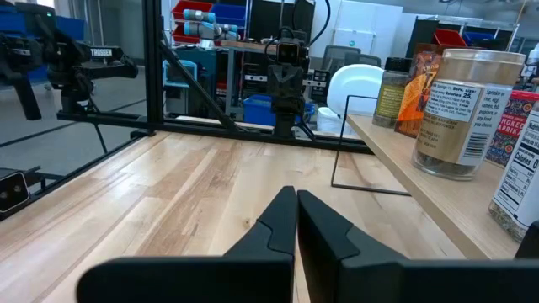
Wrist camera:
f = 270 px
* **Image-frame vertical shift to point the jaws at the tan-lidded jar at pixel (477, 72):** Up.
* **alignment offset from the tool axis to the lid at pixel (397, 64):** 0.180m right, 0.039m up.
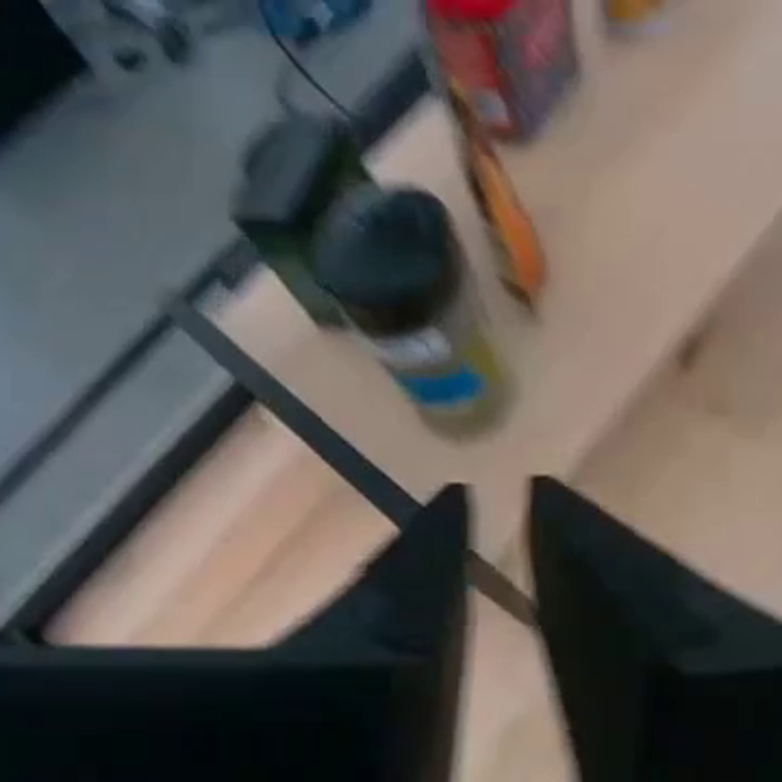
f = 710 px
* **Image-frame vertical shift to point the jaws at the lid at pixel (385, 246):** Up.
